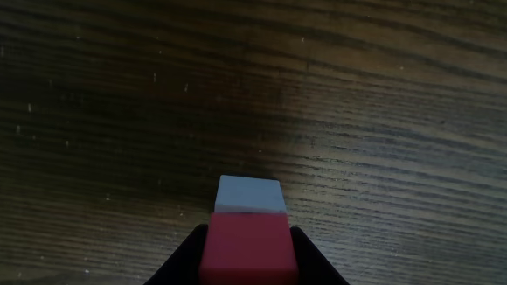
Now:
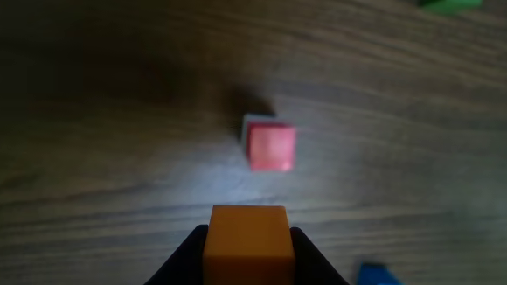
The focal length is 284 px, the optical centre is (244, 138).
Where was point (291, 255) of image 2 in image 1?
on the gripper
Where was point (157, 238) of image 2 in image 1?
out of view
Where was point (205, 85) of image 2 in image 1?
[149, 131]
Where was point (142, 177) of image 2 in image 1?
[63, 265]
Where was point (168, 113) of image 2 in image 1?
[92, 174]
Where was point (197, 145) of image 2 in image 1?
[143, 223]
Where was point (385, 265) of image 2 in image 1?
out of view
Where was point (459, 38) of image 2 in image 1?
out of view
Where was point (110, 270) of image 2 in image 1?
out of view
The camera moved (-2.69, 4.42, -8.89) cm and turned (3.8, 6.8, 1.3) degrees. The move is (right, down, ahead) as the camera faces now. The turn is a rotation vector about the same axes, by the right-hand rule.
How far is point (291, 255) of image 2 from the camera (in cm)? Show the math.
Same point in image 1: it moves with the camera, so can't triangulate
Depth ≈ 7.7 cm
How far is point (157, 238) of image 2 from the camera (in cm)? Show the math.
Same point in image 1: out of view, so can't triangulate
Depth ≈ 22.2 cm
